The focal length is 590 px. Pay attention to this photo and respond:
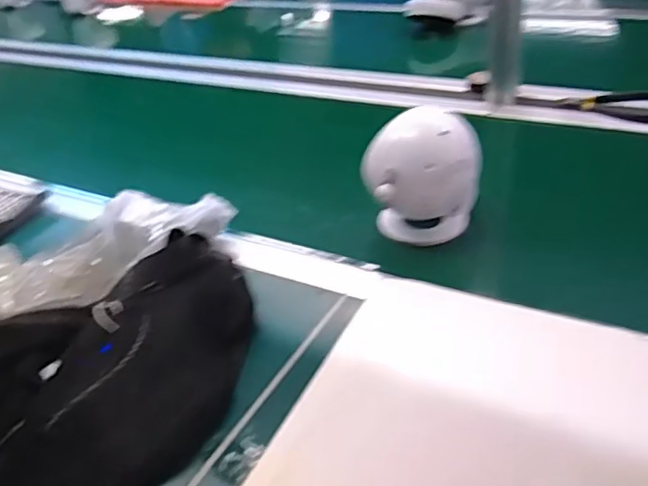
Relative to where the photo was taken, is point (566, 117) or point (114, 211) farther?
point (566, 117)

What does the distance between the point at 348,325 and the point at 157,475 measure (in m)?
0.20

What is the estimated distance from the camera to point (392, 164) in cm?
58.4

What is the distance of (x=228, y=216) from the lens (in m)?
0.65

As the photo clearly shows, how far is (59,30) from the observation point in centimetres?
212.0

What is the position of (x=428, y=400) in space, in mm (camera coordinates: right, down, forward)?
(83, 125, 464)

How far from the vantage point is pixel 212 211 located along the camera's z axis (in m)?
0.64

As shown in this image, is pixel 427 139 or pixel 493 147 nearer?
pixel 427 139

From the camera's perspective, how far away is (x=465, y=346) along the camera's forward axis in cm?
51.8

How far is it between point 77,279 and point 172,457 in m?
0.24

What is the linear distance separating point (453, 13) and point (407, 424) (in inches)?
40.88

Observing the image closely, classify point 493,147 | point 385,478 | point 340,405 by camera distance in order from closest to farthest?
point 385,478, point 340,405, point 493,147

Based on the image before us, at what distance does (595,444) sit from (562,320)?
0.486ft

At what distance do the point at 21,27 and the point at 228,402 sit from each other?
6.774 ft

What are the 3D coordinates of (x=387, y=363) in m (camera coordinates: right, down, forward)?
(0.055, 0.103, 0.501)

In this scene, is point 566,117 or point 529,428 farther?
point 566,117

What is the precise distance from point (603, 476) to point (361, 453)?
162mm

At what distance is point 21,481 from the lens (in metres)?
0.41

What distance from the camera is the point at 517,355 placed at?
19.89 inches

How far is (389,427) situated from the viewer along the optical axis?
44.3cm

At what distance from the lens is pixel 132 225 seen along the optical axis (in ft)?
2.11

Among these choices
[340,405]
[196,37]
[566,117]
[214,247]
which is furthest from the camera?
[196,37]

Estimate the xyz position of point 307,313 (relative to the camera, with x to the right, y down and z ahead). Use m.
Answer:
(-0.015, 0.066, 0.554)
